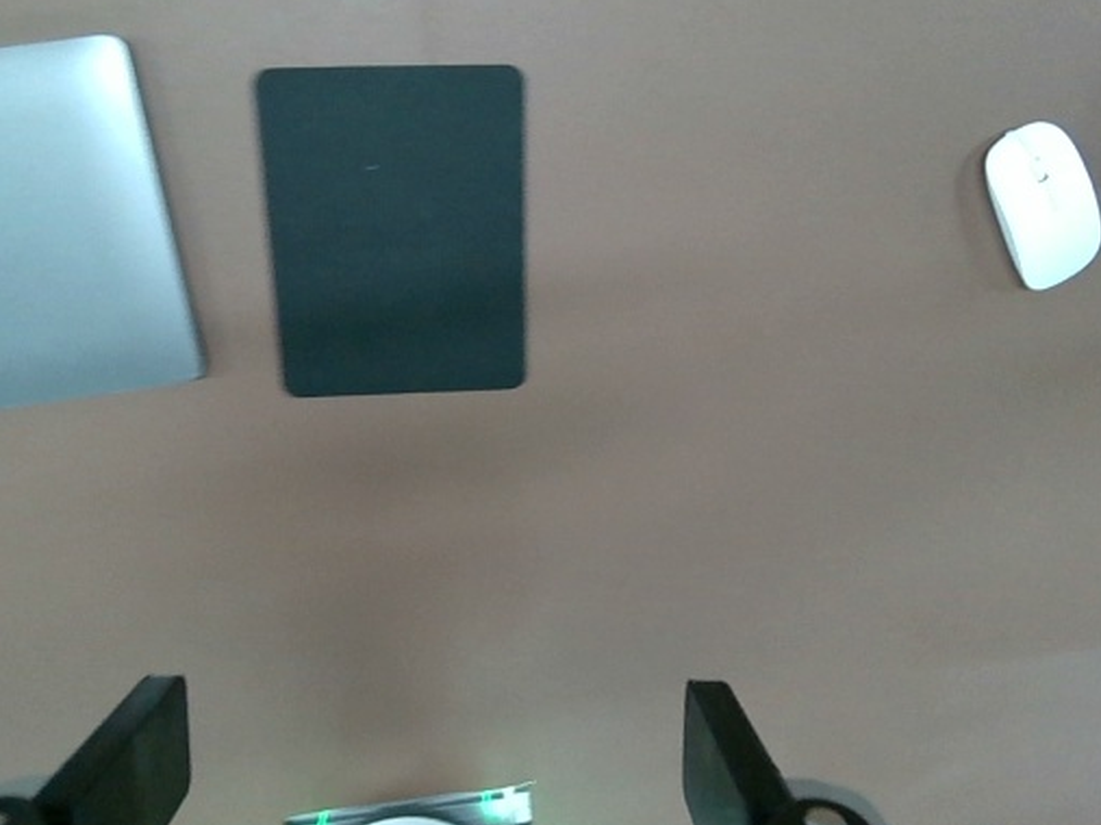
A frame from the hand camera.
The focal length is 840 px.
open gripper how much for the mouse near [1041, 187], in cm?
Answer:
approx. 6.4 cm
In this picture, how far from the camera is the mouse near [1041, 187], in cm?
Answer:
approx. 54.5 cm
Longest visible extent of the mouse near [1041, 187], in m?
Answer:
approx. 0.110 m
